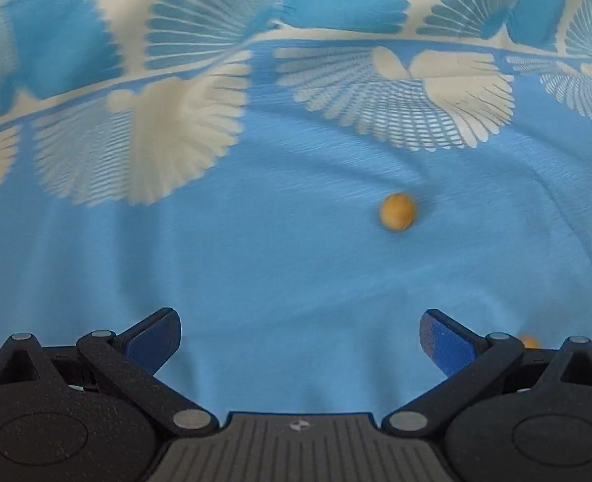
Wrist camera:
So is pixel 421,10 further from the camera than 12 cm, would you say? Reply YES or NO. YES
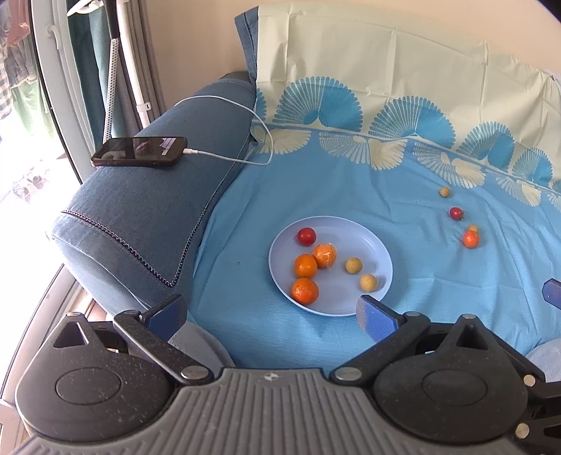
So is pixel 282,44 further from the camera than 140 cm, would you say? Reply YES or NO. NO
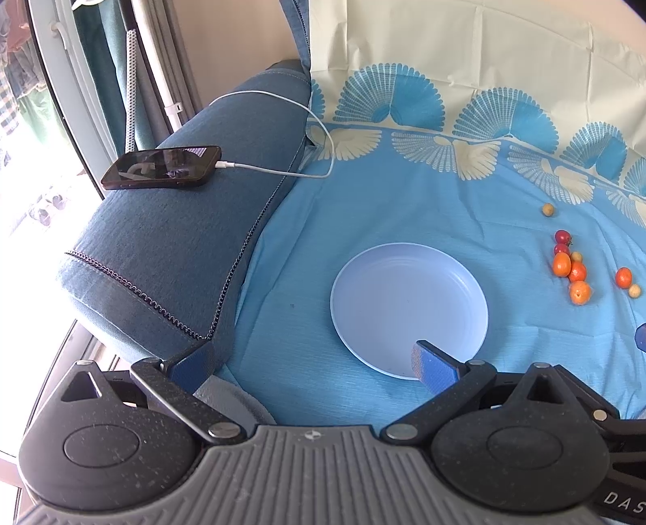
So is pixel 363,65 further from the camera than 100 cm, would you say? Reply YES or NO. NO
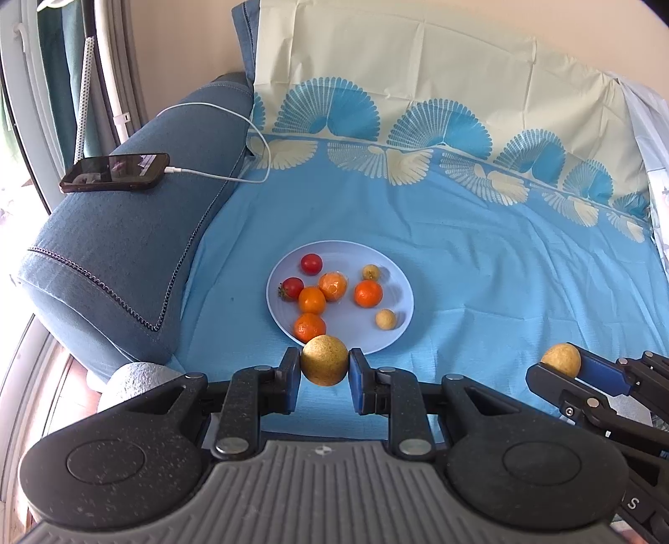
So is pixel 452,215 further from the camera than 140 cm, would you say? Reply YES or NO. NO
